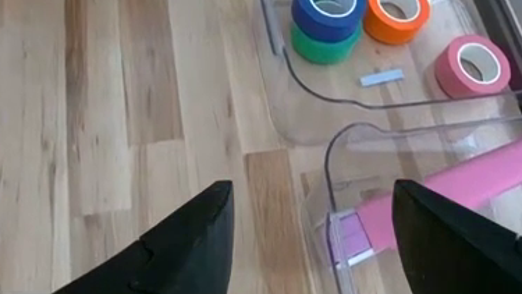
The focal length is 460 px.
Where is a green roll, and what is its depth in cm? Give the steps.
Pixel: (319, 52)
Edge pixels: (291, 42), (354, 46)
Size in pixels = √((354 - 291)² + (46 - 42)²) = 63 px
True size ≈ 5.6 cm
Distance from the camera = focal length × true size / size in pixels = 460 × 5.6 / 63 = 40.9 cm
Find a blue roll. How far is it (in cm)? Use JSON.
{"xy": [329, 7], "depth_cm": 39.5}
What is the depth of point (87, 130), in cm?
35.3
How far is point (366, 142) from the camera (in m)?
0.393
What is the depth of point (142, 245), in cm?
7.3
